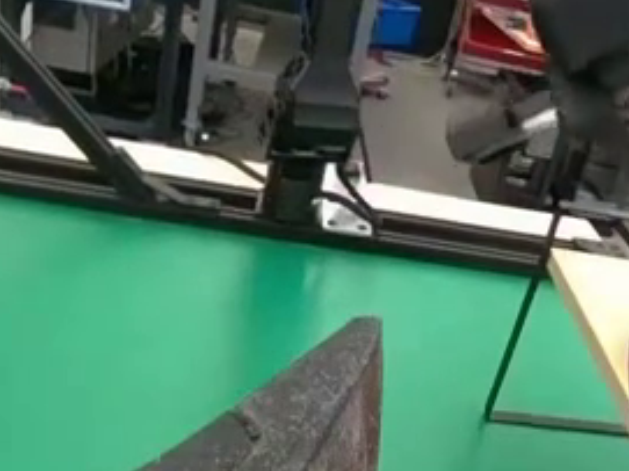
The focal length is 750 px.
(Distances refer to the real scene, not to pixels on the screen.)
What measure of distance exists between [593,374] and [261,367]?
0.922 feet

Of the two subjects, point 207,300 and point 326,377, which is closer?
point 326,377

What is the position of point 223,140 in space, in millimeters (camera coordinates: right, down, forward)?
(-357, -392, 3154)

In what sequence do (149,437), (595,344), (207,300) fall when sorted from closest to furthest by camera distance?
(595,344) → (149,437) → (207,300)

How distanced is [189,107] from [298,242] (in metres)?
2.223

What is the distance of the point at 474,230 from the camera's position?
0.792 m

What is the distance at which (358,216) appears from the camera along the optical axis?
2.504 feet

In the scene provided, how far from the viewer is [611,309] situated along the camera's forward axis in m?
0.418

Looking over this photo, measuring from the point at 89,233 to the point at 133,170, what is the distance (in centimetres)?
7.4

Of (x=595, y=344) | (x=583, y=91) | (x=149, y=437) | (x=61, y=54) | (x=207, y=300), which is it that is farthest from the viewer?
(x=61, y=54)

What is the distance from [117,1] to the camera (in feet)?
8.264

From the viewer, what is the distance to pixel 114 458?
0.461m

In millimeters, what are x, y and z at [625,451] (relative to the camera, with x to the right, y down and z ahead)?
(231, 161, 534)

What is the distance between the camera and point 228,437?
72 mm

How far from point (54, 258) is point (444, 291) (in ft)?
1.100

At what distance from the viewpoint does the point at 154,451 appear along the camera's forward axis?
471 millimetres

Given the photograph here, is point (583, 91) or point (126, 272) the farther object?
point (126, 272)

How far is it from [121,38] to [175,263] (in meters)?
2.487

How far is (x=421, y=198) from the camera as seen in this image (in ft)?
2.886

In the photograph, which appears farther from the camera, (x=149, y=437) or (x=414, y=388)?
(x=414, y=388)

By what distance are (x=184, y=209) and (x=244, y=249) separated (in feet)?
0.232

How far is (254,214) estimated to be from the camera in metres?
0.741

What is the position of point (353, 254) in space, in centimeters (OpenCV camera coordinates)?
(4.1, 1.8, 73.2)
